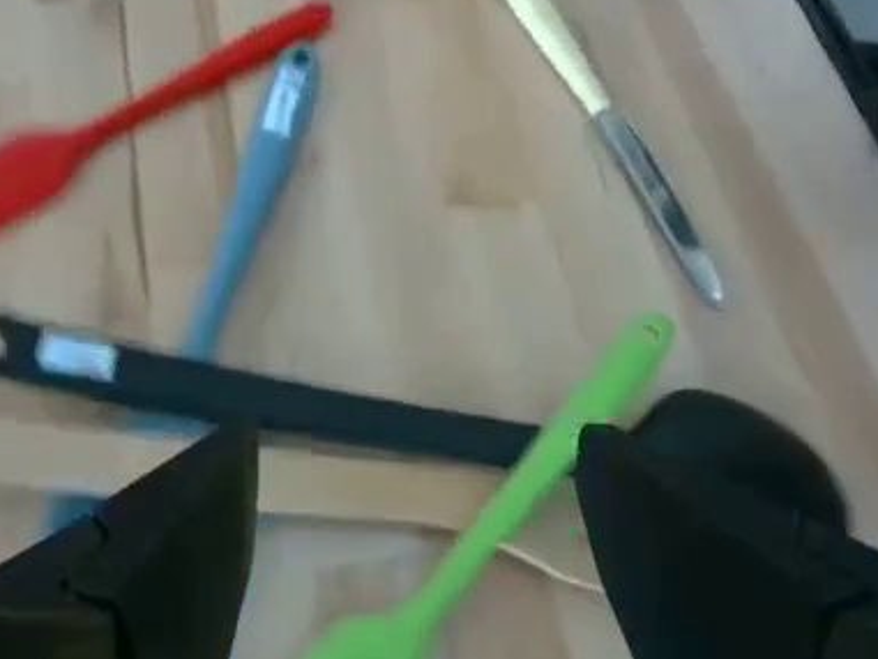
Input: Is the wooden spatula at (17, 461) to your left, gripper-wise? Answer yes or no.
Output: yes
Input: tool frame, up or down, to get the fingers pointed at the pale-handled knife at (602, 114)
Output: Move up.
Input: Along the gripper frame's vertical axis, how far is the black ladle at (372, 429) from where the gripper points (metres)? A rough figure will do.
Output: It's 0.07 m down.
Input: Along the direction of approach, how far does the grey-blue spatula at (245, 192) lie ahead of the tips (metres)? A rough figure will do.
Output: Looks like 0.21 m.
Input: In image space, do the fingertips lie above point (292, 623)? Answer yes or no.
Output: Yes.
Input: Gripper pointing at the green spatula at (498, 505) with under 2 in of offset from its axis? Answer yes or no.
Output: no
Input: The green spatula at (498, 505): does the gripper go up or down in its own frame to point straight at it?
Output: You'd move down.
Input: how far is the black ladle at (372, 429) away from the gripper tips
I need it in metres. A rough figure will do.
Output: 0.16 m in a straight line.
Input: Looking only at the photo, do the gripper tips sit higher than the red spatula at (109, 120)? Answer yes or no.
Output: No.
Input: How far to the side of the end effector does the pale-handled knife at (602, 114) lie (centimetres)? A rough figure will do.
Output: Probably 11 cm to the right.
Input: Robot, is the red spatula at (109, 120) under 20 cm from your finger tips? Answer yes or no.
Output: no
